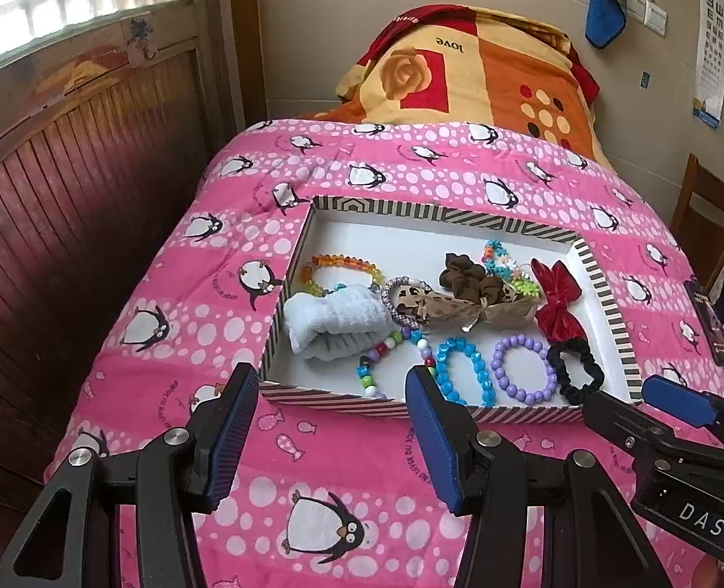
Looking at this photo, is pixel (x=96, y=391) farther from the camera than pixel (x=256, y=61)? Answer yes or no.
No
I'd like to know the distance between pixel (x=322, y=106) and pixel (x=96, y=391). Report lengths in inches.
31.5 in
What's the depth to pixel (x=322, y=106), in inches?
30.5 in
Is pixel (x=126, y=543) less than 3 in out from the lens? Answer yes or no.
No
